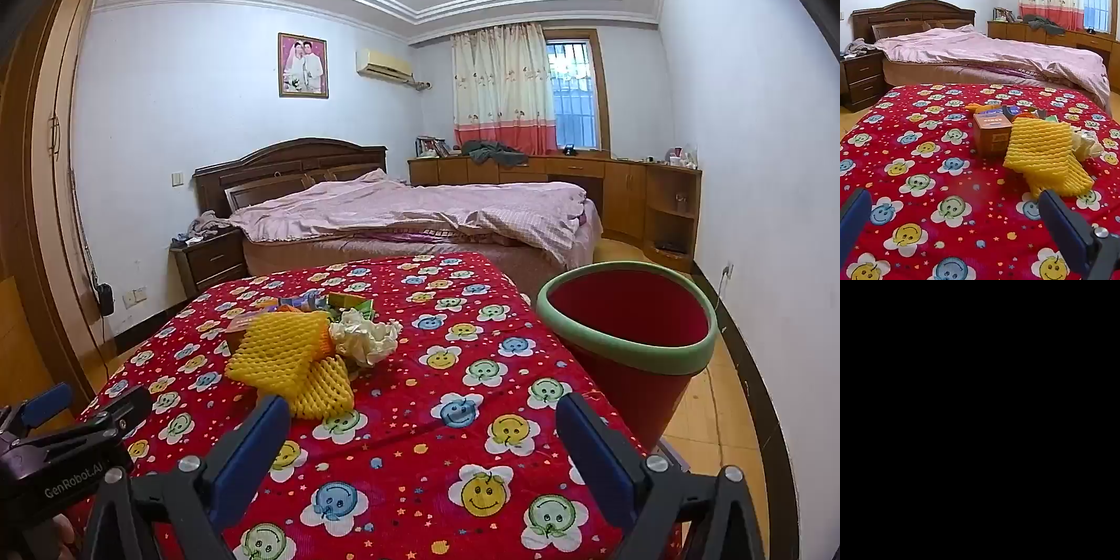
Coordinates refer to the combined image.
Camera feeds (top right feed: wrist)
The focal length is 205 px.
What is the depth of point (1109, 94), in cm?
82.1
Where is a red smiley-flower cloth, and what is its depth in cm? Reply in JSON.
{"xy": [925, 178], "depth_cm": 24.4}
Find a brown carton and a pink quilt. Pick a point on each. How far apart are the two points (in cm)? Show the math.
Brown carton: pixel (990, 135), depth ~ 26.3 cm
Pink quilt: pixel (992, 55), depth ~ 128.8 cm
Offset in the image plane ~ 55.0 cm
Depth offset = 128.8 - 26.3 = 102.5 cm
Distance = sqrt(offset in the image plane**2 + depth offset**2) = sqrt(55.0**2 + 102.5**2) = 116.3 cm
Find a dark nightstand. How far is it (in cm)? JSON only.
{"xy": [859, 78], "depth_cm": 169.9}
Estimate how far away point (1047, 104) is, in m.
0.447
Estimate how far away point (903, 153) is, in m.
0.292
